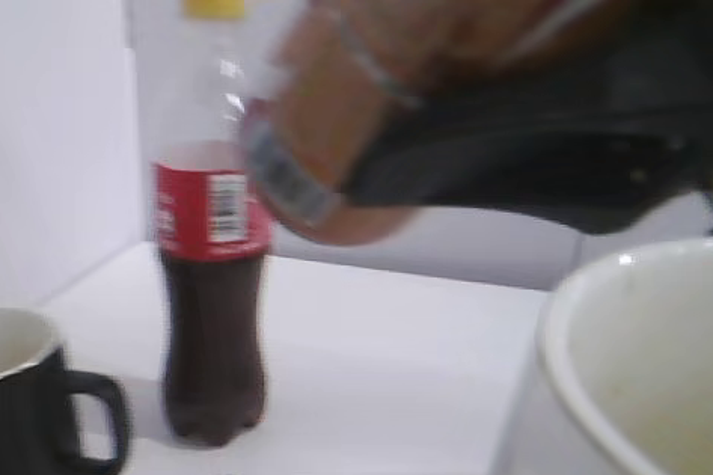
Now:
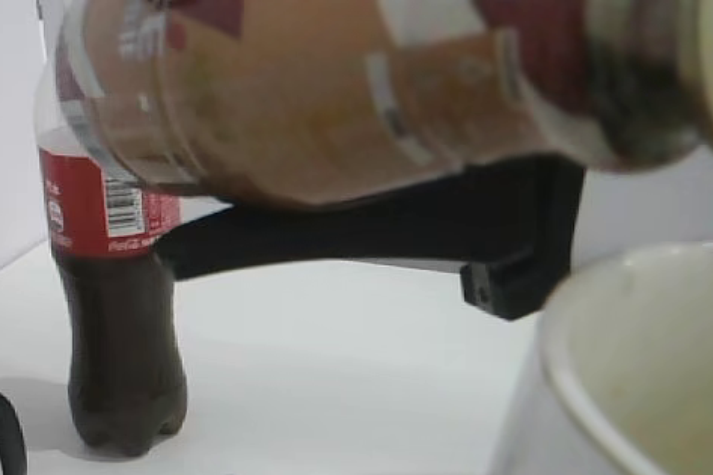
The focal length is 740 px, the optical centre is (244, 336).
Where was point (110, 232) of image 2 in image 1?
[212, 238]
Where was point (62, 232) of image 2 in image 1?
[171, 238]
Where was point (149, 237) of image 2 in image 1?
[246, 243]
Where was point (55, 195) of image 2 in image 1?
[166, 204]
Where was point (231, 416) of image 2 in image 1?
[309, 414]
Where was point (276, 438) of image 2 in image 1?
[352, 435]
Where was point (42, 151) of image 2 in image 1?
[157, 166]
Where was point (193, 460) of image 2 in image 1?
[271, 452]
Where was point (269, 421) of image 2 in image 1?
[344, 420]
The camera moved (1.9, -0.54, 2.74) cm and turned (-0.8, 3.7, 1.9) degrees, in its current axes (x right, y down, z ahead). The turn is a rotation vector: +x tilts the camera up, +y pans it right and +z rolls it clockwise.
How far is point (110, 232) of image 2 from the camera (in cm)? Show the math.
In image 1: (212, 238)
Lens distortion: small
With the camera's turn undone = (212, 238) rotated by (0.8, -3.7, -1.9) degrees = (160, 229)
Shift in x = 160 − 110 = 50 px
Pixels from centre = 160 − 244 = -84 px
Depth = (focal length × move right − pixels from centre × move ahead) / shift = (740 × 1.9 − (-84) × 2.74) / 50 = (1406 − (-230.16)) / 50 = 1636.16 / 50 = 32.7 cm
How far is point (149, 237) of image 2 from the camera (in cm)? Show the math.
In image 1: (246, 243)
Lens distortion: small
With the camera's turn undone = (246, 243) rotated by (0.8, -3.7, -1.9) degrees = (195, 233)
Shift in x = 195 − 149 = 46 px
Pixels from centre = 195 − 244 = -49 px
Depth = (focal length × move right − pixels from centre × move ahead) / shift = (740 × 1.9 − (-49) × 2.74) / 46 = (1406 − (-134.26)) / 46 = 1540.26 / 46 = 33.5 cm
